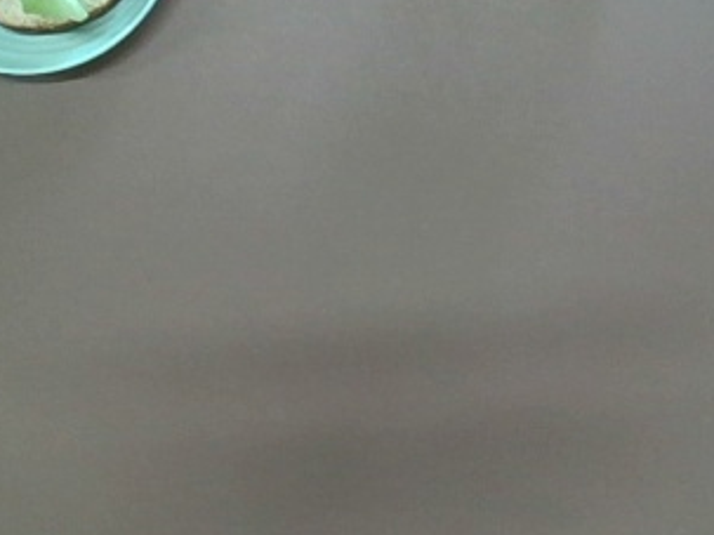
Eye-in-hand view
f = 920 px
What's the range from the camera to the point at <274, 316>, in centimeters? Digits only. 60.1
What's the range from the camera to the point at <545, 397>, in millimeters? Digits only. 598
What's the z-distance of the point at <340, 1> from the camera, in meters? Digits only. 0.569
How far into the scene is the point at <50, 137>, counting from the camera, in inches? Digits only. 23.4
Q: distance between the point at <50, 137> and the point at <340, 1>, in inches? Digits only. 8.1
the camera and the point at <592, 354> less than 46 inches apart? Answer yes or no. yes
